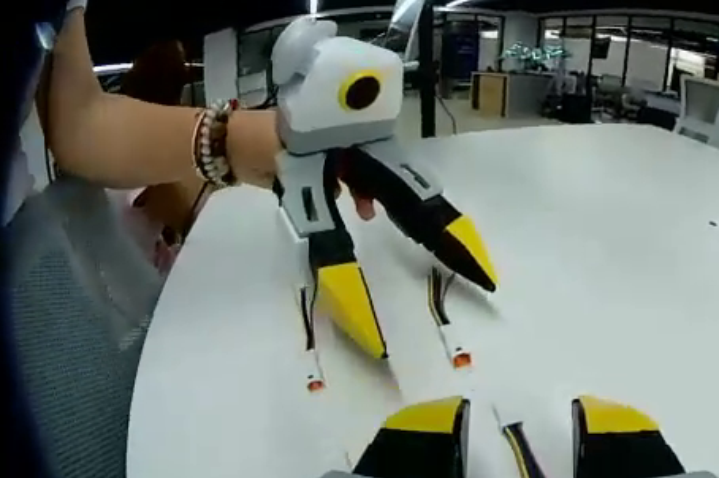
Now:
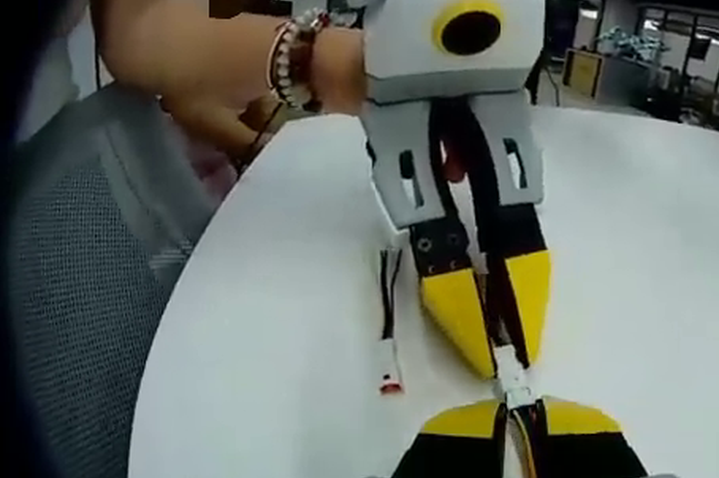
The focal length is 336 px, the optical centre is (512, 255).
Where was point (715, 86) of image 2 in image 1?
[622, 80]
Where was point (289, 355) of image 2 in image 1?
[239, 377]
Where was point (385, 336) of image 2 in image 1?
[309, 347]
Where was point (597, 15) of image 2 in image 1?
[498, 34]
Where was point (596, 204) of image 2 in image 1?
[481, 214]
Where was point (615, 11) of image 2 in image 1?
[515, 27]
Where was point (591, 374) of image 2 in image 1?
[474, 348]
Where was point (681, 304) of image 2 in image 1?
[560, 280]
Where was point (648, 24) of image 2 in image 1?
[548, 34]
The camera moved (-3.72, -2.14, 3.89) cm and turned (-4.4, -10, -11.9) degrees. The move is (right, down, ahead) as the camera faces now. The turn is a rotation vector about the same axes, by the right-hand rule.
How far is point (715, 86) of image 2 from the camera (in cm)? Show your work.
Same point in image 1: (622, 80)
Lens distortion: too large to triangulate
Estimated depth ≈ 395.6 cm
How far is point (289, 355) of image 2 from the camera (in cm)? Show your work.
Same point in image 1: (239, 377)
Lens distortion: too large to triangulate
Estimated depth ≈ 13.9 cm
